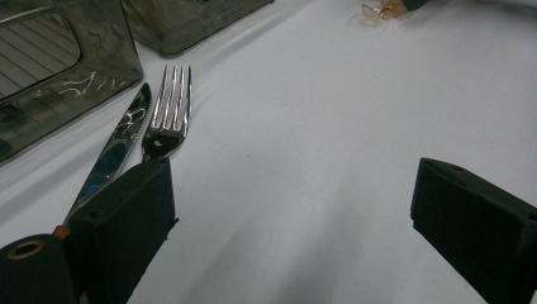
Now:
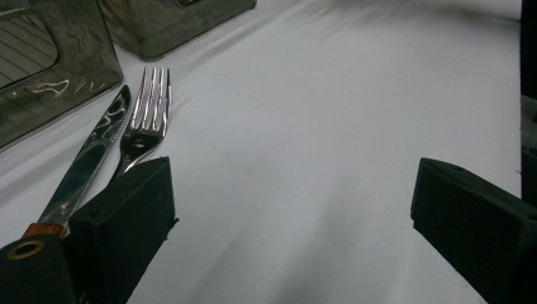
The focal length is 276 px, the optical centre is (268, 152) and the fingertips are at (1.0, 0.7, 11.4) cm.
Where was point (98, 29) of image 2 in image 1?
[119, 26]
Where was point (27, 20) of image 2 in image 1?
[51, 19]
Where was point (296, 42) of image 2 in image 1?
[318, 37]
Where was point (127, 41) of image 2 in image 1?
[147, 37]
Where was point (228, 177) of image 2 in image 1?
[251, 180]
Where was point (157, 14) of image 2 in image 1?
[178, 10]
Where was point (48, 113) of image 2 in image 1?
[71, 112]
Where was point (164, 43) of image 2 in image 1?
[183, 39]
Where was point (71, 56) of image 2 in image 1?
[93, 54]
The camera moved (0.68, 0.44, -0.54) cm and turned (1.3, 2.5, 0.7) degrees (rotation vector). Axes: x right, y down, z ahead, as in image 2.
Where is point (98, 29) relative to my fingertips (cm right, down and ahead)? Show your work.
Same point in image 1: (119, 26)
Lens distortion: small
Without the rotation = (119, 26) rotated by (-1.3, -2.5, -0.7) degrees = (103, 32)
Disparity in x = 103 - 98 = 5 px, too small to triangulate
Depth by eye ≈ 16.1 cm
Right of the camera ≈ -10.1 cm
Down from the camera ≈ -7.2 cm
From the fingertips = (right, down, depth) - fingertips = (-10.1, -7.2, 16.1) - (1.0, 0.7, 11.4) = (-11.1, -7.9, 4.7) cm
Is that point where the fingertips would close? no
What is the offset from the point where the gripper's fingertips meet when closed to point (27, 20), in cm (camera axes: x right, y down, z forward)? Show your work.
Same point in image 1: (51, 19)
Lens distortion: small
Without the rotation = (51, 19) rotated by (-1.3, -2.5, -0.7) degrees = (32, 25)
Disparity in x = 32 - 27 = 5 px, too small to triangulate
Depth by eye ≈ 13.1 cm
Right of the camera ≈ -11.6 cm
Down from the camera ≈ -6.3 cm
From the fingertips = (right, down, depth) - fingertips = (-11.6, -6.3, 13.1) - (1.0, 0.7, 11.4) = (-12.6, -7.0, 1.7) cm
Is that point where the fingertips would close? no
